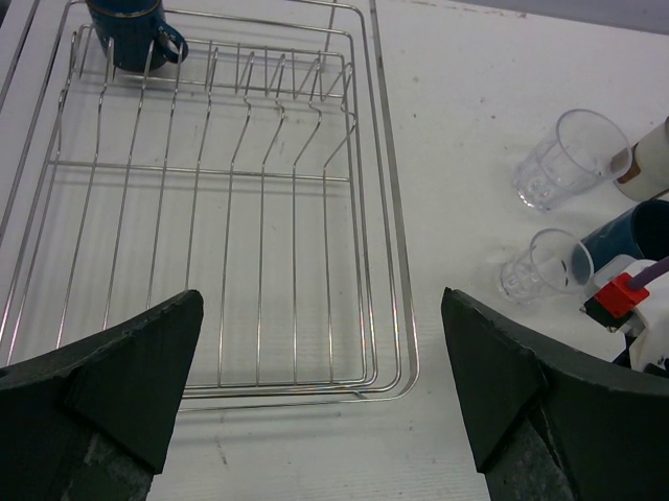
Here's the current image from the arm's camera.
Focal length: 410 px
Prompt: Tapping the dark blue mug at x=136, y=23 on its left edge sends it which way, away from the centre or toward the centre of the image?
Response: toward the centre

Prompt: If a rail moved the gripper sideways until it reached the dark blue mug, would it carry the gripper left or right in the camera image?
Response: left

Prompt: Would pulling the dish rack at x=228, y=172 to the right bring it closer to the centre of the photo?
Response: yes

